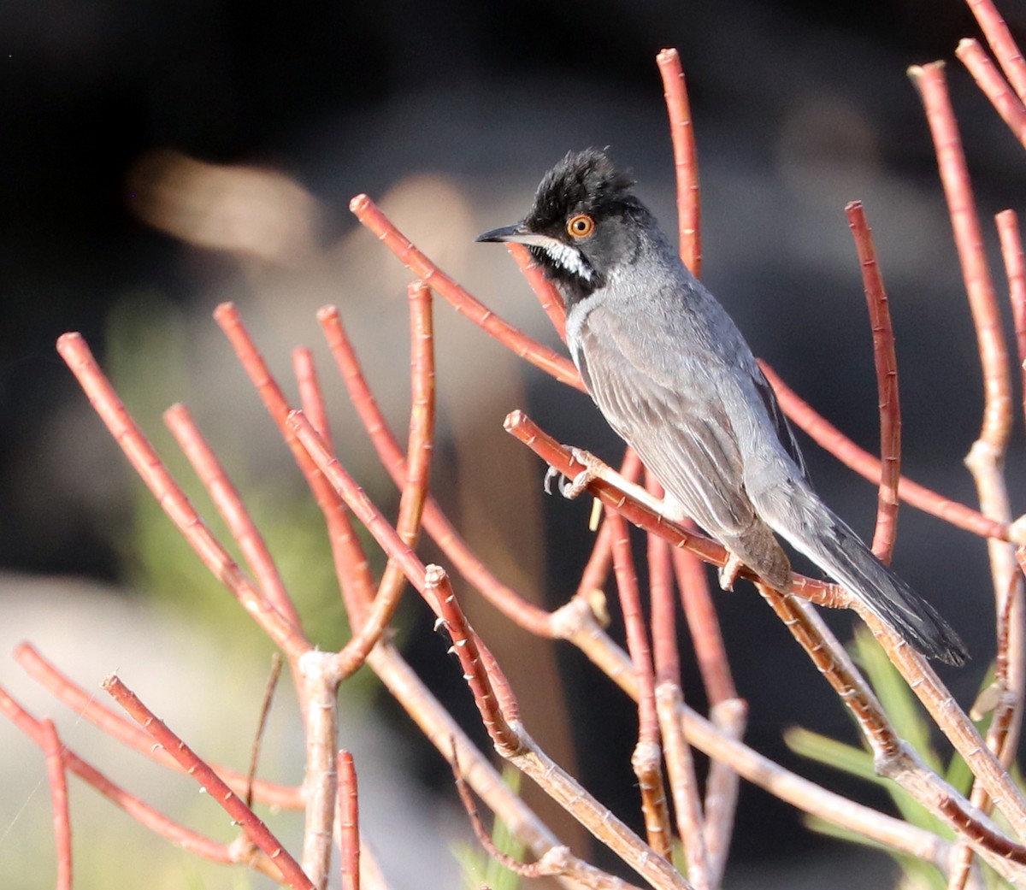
Of the two, the reddish branch at (412, 482) and the perched bird at (694, 391), which is closest to the camera? -> reddish branch
Say which is more distant from the camera: the spot at pixel (703, 376) or the spot at pixel (504, 2). -> spot at pixel (504, 2)
The spot at pixel (499, 94) is how far from the camera? Report lengths in cm. Leave out the unit. -> 42.1
Depth reading at the spot at pixel (63, 232)? Report lengths in cm. Leave out the unit. -> 39.1
Could you tell me how far apart the spot at pixel (703, 376) and the reddish branch at (412, 482) really are? Report lengths in cm. Leave out the unit. -> 9.0
Distance from the perched bird at (694, 391) to the spot at pixel (499, 94)? Report lengths in cm. Leave out the unit. -> 12.7
